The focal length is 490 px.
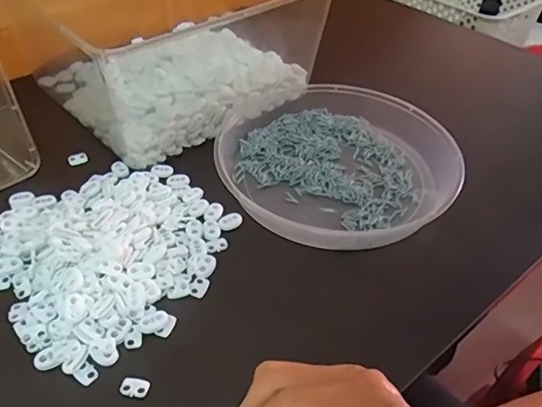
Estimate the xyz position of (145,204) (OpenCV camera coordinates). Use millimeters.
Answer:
(-115, 1, 442)

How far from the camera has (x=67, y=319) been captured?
35.2cm

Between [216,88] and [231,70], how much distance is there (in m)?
0.043

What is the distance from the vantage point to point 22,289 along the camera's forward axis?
38.2 centimetres

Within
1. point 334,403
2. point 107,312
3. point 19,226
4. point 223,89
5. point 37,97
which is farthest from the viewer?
point 37,97

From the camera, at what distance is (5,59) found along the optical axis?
60.3 centimetres

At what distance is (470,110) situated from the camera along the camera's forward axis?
2.691ft

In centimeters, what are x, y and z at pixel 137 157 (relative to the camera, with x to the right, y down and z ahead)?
(-13.4, -4.7, 48.5)

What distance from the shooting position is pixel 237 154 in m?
0.516

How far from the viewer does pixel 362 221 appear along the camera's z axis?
45.0cm

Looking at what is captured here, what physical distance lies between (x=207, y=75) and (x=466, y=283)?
33.7 cm

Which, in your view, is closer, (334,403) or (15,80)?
(334,403)

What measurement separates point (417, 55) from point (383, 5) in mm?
121

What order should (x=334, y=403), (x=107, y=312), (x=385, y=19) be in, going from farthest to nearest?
(x=385, y=19) > (x=107, y=312) > (x=334, y=403)

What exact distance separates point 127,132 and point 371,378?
34.5 centimetres

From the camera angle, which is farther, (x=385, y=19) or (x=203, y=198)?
(x=385, y=19)

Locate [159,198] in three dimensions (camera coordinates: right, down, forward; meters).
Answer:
(-0.105, -0.005, 0.455)

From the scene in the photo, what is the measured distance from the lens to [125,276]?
1.248 ft

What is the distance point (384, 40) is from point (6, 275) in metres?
0.728

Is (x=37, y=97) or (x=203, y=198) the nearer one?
(x=203, y=198)

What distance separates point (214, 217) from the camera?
0.446 meters

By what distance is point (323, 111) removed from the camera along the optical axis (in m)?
0.570

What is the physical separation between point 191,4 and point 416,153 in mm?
453
